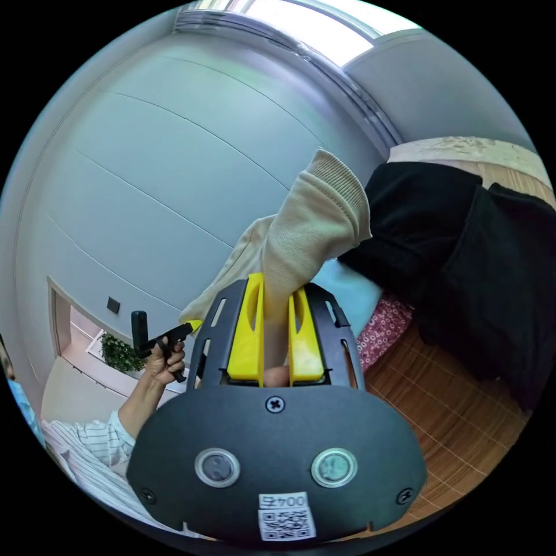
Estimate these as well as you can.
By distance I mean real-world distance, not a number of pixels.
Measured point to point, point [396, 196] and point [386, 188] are 2.4 cm apart.
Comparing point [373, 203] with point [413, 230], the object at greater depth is point [373, 203].
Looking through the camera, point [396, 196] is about 17.1 cm away.
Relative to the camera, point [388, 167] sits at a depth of 18.8 cm.
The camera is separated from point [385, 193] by 18.2 cm.
